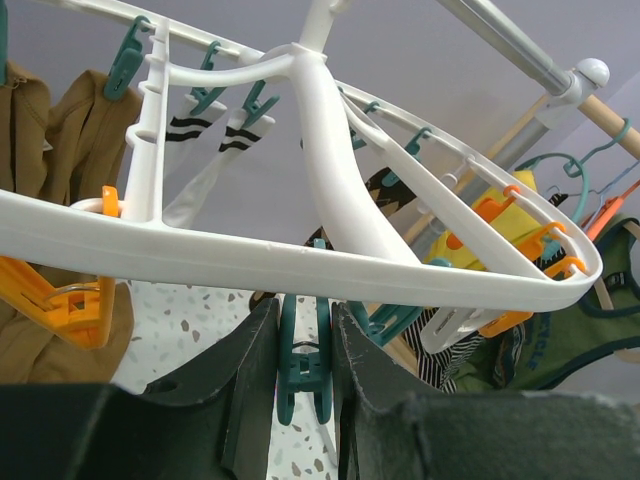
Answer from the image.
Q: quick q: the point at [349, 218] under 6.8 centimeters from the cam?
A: Nope.
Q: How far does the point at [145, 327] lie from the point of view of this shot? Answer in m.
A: 0.569
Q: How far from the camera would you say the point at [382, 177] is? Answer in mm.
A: 363
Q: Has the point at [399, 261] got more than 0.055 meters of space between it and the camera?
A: Yep.
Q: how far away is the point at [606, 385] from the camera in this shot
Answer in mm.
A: 812
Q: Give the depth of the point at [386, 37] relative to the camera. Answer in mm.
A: 551
